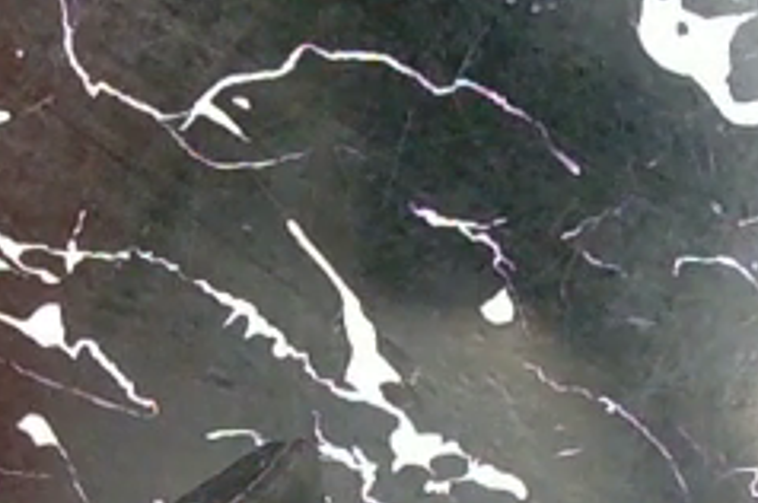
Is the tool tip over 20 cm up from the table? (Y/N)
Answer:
N
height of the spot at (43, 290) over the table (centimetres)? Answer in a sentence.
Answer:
It's 0.0 cm up.
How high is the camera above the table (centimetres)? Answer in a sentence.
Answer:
It's 20.6 cm up.
